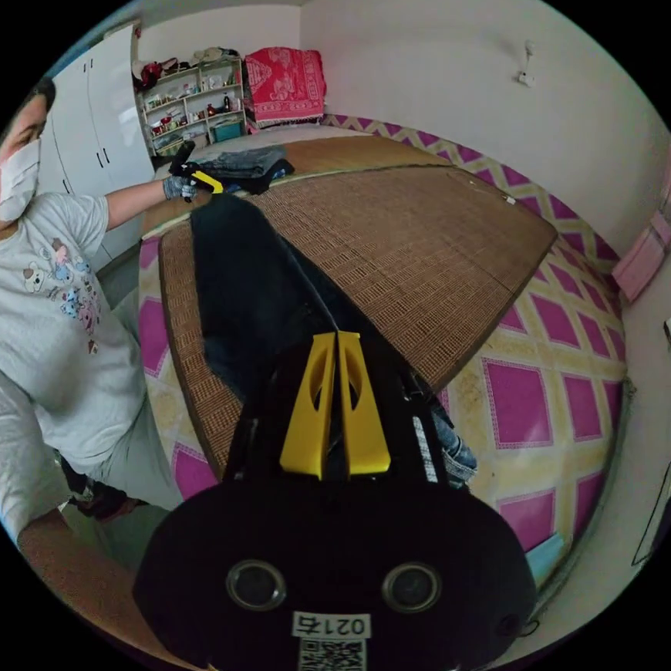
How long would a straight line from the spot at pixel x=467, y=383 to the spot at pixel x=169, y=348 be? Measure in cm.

69.4 centimetres.

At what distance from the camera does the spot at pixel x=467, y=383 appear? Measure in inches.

16.2 inches.

